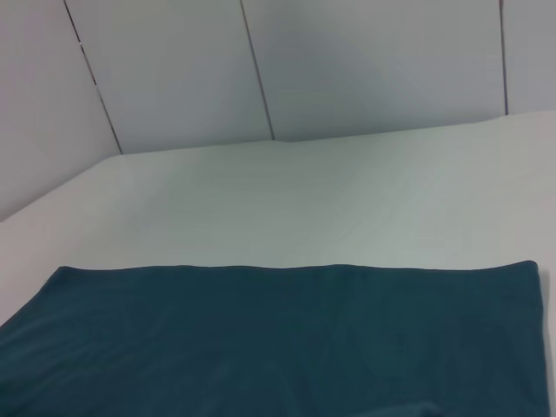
farther-by point (293, 49) vs point (96, 304):
31 cm
distance from point (368, 155) to point (293, 49):
23 cm
point (368, 155) depth estimate:
80 cm
camera depth of point (109, 51):
104 cm
